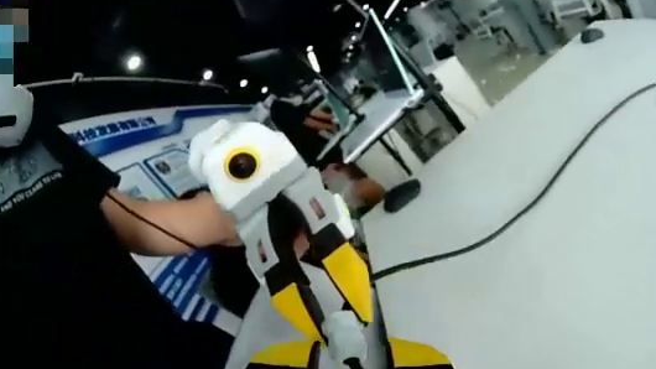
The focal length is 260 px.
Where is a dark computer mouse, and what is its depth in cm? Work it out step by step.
Location: (399, 196)
Endpoints: (384, 207), (419, 183)
Span in the image = sqrt((419 - 384)^2 + (207 - 183)^2) = 42 px
Physical span ≈ 9.1 cm
Depth = focal length * physical span / span in the image = 260 * 9.1 / 42 = 56.3 cm
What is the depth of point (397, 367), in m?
0.079
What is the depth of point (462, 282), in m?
0.295
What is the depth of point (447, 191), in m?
0.470
